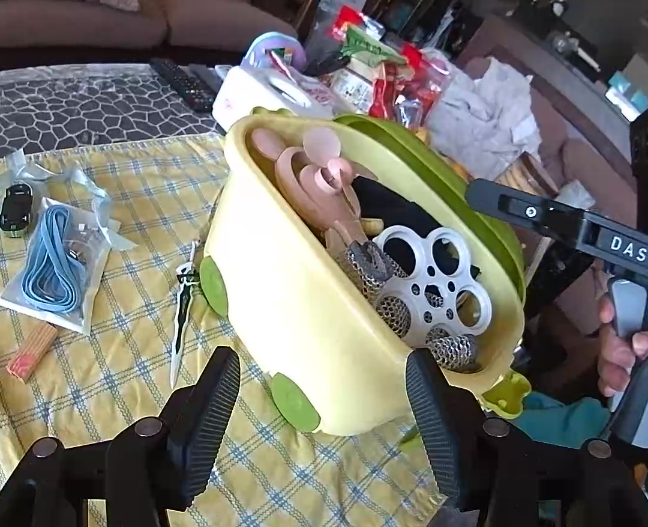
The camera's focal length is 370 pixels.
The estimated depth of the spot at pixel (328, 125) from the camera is 344 mm.
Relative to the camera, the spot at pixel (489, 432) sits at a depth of 82 mm.
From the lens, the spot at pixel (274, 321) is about 252 mm away.
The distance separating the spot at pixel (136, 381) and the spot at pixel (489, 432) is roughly 248 mm.
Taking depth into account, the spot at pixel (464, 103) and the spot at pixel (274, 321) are 1412 mm apart.
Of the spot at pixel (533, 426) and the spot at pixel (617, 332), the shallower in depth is the spot at pixel (617, 332).
